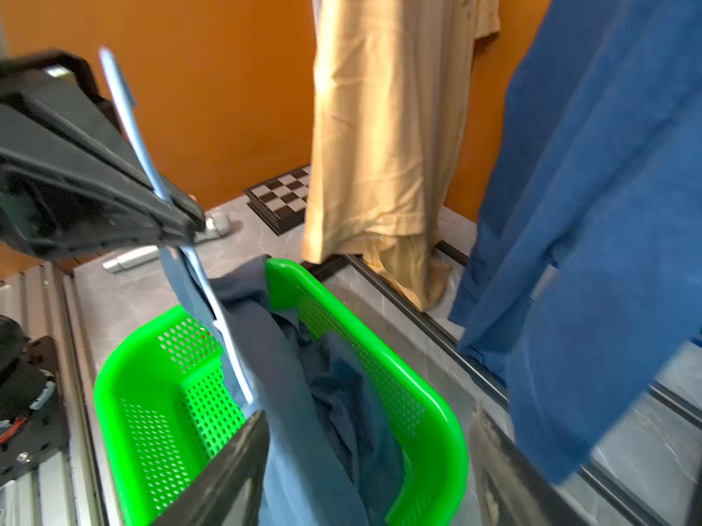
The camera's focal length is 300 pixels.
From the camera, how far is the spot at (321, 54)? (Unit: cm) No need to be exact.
16 centimeters.
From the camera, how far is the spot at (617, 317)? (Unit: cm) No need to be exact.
10 centimeters.
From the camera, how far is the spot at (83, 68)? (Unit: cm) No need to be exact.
16 centimeters.
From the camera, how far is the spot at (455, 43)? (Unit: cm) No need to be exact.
35 centimeters.
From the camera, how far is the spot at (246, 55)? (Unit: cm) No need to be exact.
67 centimeters.
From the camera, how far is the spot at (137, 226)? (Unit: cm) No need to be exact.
14 centimeters.
